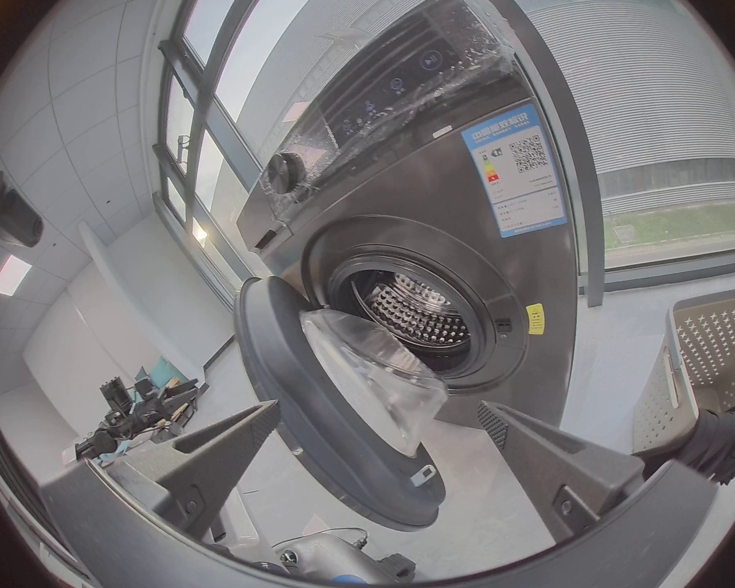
Query: please estimate depth for the point at (388,257)
Options: 45.6 centimeters | 18.9 centimeters | 29.3 centimeters
Result: 29.3 centimeters
Query: Guess how far the point at (549,365) is from the lens.
Options: 41.2 centimeters | 24.9 centimeters
Result: 24.9 centimeters
Query: From the viewpoint of this shot, is the point at (510,332) under 60 centimeters away?
Options: No | Yes
Result: Yes
Query: What is the distance between the camera and the point at (212,399)?
Options: 851.8 centimeters | 195.9 centimeters | 408.5 centimeters | 1776.1 centimeters
Result: 195.9 centimeters
Query: At what distance from the camera does the point at (471,434) appear?
Options: 53.5 centimeters | 236.4 centimeters | 112.4 centimeters
Result: 53.5 centimeters
Query: How far is the point at (275,169) from where the picture was taken?
Options: 27.2 centimeters | 13.0 centimeters
Result: 27.2 centimeters
